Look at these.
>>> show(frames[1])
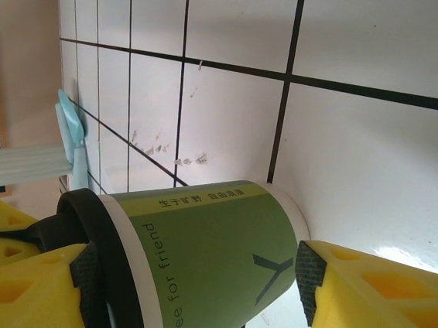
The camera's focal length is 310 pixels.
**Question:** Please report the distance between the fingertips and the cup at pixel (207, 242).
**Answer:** 0.025 meters.

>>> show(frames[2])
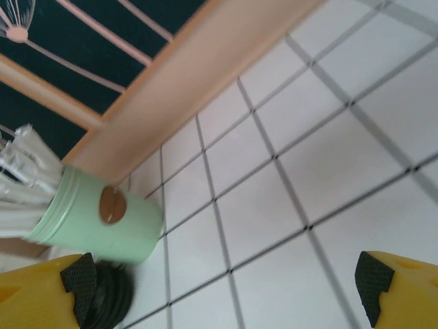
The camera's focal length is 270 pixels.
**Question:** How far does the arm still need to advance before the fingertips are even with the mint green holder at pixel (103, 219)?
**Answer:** 0.228 meters.

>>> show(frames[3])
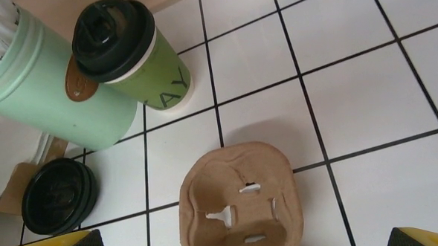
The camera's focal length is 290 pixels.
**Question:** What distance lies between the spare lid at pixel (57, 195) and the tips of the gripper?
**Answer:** 0.335 meters.

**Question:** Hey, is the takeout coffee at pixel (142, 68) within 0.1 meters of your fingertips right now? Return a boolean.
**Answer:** False

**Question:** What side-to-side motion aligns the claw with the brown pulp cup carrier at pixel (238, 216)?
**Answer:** Left by 0.002 meters.

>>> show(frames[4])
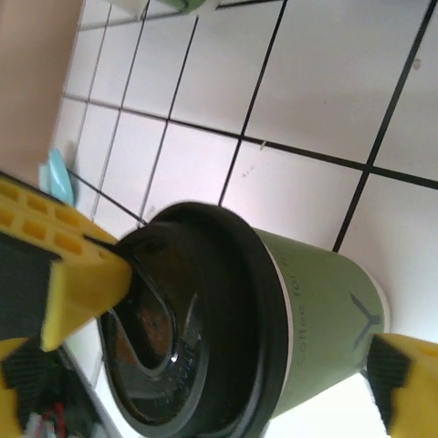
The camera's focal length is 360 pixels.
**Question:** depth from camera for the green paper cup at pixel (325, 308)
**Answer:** 0.125 meters.

